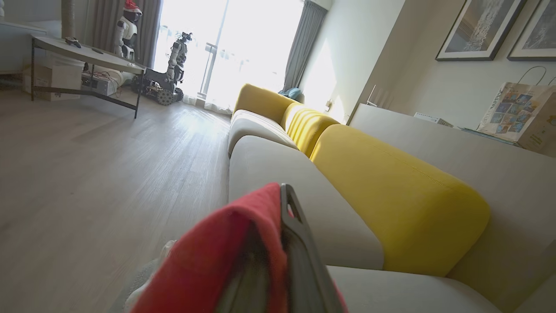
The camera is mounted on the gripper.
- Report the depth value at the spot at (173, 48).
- 2951 mm
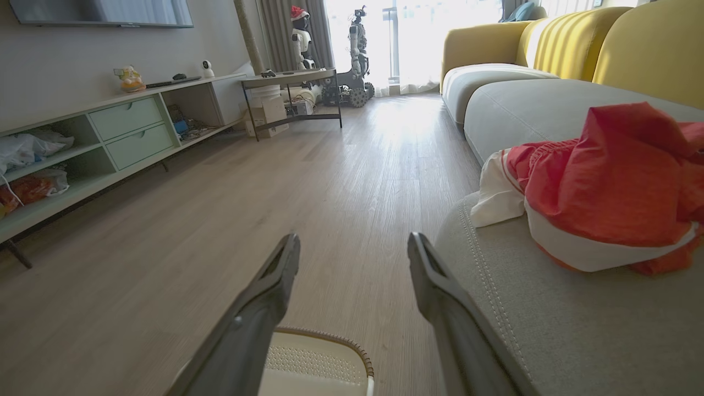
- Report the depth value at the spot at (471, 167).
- 1410 mm
